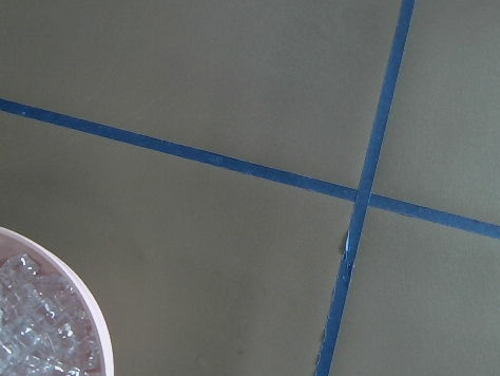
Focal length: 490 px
Input: How do the surface at (98, 104) and the surface at (54, 303) compare, which is closer to the camera?
Output: the surface at (54, 303)
Input: What distance is the surface at (82, 8) from the camera at?
Output: It's about 418 millimeters away.
Input: How much distance separates the camera from the surface at (292, 0)?
Output: About 416 millimeters from the camera.
Input: Does the surface at (499, 79) fall at a range of less than 300 millimeters from the camera? Reply YES or NO.
Output: NO
